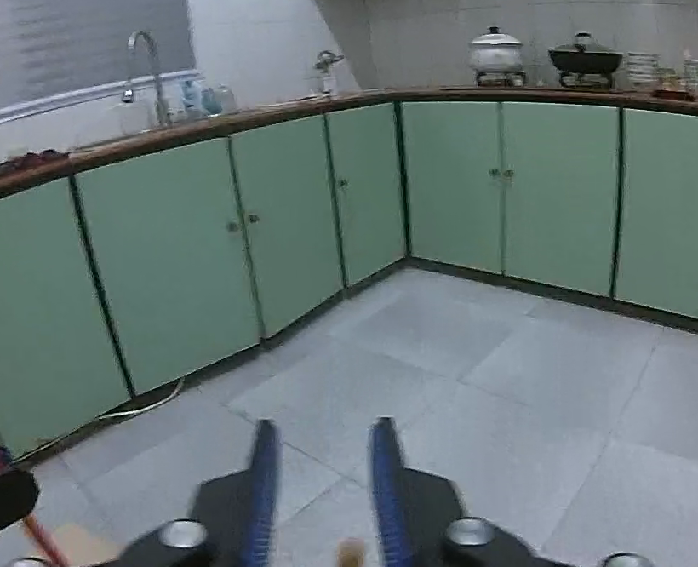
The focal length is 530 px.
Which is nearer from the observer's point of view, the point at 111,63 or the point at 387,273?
the point at 111,63

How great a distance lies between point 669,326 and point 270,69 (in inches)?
80.65

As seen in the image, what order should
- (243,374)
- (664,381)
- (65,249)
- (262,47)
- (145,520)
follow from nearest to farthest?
(145,520) → (65,249) → (664,381) → (243,374) → (262,47)

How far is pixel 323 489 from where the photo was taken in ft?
3.842

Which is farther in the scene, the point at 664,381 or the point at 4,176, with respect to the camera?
the point at 664,381

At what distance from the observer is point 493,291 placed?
210.7 cm

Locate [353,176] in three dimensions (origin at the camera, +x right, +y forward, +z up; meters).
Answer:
(0.020, 2.053, 0.425)

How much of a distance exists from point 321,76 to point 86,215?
1573 millimetres

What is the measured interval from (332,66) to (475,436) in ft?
6.465

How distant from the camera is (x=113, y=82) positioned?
5.799ft

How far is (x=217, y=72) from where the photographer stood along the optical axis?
2108 millimetres

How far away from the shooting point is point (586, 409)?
1.329m

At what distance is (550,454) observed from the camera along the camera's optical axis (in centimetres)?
119.5

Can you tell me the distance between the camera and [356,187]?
2074mm

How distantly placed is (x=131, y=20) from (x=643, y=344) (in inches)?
88.75

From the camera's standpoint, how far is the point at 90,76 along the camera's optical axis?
5.546 ft

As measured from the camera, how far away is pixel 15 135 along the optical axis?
59.91 inches

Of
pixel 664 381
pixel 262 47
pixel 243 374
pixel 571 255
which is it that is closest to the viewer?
pixel 664 381

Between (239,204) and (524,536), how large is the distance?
1.256 meters

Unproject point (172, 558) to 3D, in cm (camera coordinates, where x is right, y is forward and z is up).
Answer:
(-2.7, 7.0, -4.3)

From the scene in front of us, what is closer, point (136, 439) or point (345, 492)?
point (345, 492)

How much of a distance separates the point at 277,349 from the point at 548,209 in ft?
3.741

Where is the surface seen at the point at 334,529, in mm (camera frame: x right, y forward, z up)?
(-26, 1053, -535)
